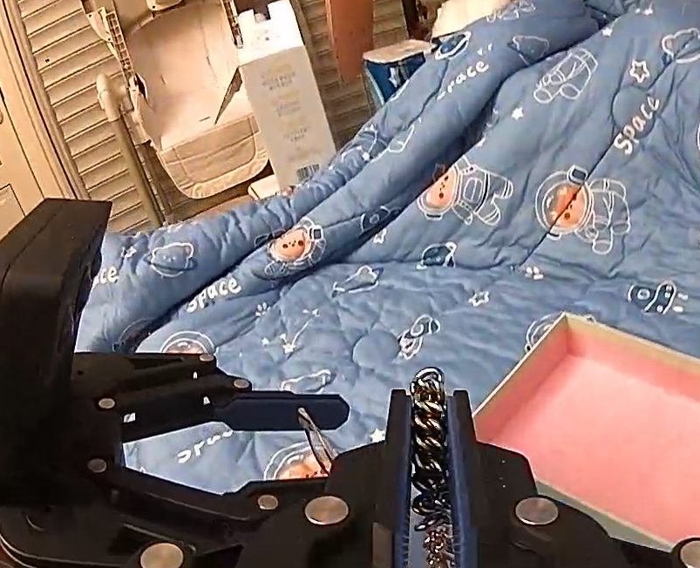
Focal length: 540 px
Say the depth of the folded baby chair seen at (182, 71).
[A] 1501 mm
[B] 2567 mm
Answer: A
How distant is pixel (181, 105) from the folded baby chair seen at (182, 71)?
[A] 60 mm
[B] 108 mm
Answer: B
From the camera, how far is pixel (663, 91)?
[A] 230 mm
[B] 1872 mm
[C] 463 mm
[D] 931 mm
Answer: C
